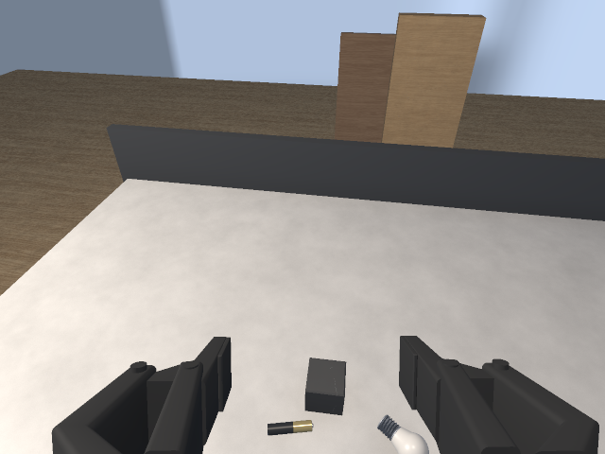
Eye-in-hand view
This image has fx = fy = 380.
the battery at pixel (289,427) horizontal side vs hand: left
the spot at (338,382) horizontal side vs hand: right
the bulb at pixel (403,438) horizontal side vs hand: right
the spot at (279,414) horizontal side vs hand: left
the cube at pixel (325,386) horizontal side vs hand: right
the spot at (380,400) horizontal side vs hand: right
